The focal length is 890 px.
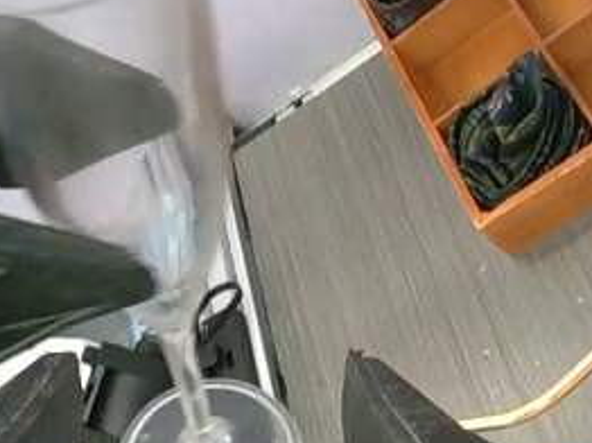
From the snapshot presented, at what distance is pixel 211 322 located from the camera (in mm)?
701

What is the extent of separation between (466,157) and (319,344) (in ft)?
0.59

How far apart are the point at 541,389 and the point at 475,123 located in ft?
0.54

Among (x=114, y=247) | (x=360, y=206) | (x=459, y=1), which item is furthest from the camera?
(x=360, y=206)

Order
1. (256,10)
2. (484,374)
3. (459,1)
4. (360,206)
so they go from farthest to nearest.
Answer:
(256,10)
(360,206)
(459,1)
(484,374)

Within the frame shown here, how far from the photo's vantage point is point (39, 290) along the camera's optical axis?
0.21 m

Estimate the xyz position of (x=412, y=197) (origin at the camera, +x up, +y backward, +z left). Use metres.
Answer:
(0.016, -0.647, -0.082)

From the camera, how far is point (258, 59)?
791 mm

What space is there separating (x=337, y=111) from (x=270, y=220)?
4.05 inches

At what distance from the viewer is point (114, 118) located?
0.18 meters

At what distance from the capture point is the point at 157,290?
216mm

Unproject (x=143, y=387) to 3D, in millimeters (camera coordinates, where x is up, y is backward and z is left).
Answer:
(-103, -542, 95)

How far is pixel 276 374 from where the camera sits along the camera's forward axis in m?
0.66

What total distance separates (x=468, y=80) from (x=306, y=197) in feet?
0.51

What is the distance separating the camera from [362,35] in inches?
31.16

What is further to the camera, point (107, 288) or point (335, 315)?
point (335, 315)

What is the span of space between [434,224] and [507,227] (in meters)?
0.08

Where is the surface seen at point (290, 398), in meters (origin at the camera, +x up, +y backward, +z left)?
(-0.129, -0.642, 0.005)

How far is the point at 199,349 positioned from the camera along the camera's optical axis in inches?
27.59

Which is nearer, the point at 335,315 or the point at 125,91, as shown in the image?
the point at 125,91

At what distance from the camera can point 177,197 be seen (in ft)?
0.66

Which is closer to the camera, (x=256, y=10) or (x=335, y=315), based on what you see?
(x=335, y=315)

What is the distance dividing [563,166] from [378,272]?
161 mm
